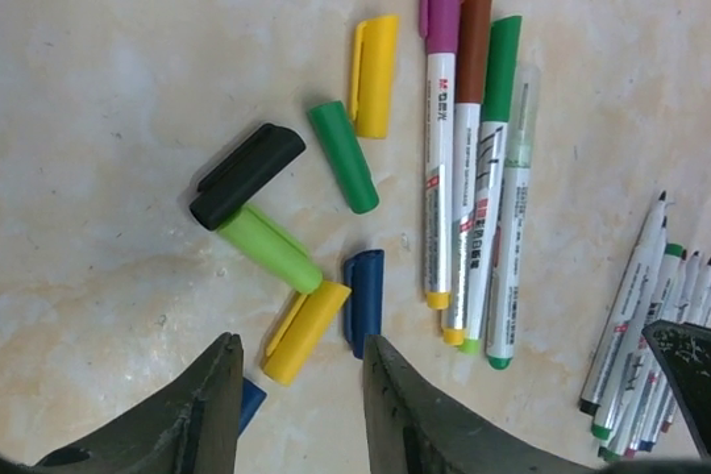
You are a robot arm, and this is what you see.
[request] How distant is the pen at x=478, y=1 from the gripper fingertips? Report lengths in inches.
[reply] 6.0in
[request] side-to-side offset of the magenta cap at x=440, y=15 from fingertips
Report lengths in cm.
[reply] right: 5.1cm
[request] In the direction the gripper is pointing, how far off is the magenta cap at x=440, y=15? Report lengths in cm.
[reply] 12.3cm
